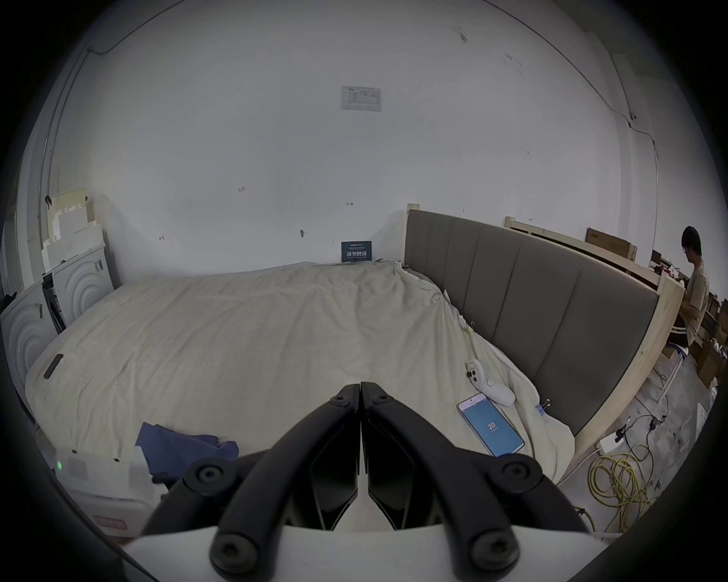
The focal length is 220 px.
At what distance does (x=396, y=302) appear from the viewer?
71.4 centimetres

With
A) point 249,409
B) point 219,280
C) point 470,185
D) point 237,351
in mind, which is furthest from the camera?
point 470,185

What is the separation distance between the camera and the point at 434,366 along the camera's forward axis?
1.490 ft

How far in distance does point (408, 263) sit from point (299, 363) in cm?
78.8

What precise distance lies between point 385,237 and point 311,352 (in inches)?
36.06

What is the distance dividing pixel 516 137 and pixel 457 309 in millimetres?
1508

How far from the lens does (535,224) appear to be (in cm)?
138.0

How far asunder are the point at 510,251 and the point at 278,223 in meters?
1.103

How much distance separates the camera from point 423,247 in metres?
0.908

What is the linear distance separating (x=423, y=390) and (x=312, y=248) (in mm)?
1002

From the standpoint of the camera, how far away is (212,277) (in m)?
1.006

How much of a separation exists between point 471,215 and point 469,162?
1.183 ft

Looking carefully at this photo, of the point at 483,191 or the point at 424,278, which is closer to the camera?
the point at 424,278

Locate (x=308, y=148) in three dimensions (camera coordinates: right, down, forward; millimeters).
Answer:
(-299, -767, 966)

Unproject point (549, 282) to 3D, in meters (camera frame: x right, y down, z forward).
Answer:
(0.359, -0.017, 0.318)

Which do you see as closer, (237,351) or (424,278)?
(237,351)

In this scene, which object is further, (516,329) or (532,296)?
(516,329)

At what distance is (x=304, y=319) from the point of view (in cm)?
63.5

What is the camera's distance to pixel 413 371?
0.446 meters

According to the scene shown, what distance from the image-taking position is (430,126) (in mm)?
996

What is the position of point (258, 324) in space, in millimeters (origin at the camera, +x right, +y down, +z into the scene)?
(-324, 101, 603)

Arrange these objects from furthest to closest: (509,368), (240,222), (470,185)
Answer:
(470,185) > (240,222) > (509,368)

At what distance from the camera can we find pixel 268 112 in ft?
2.714
